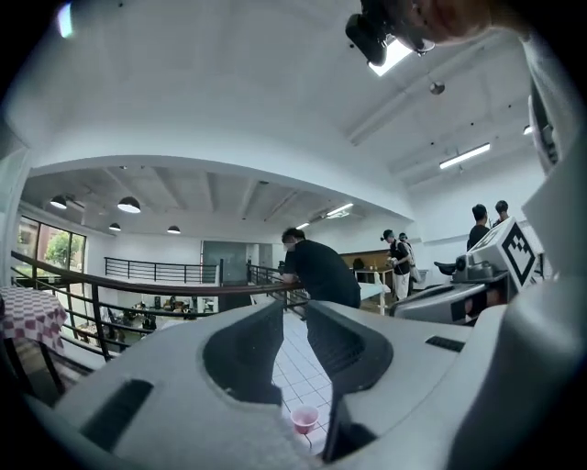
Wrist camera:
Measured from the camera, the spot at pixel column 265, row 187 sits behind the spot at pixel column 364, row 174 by 1.9 m.
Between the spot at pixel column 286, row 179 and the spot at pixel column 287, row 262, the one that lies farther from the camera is the spot at pixel column 286, row 179.
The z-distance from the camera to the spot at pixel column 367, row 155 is 2.4 m.
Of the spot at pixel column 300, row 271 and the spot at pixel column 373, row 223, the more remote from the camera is the spot at pixel column 373, row 223.
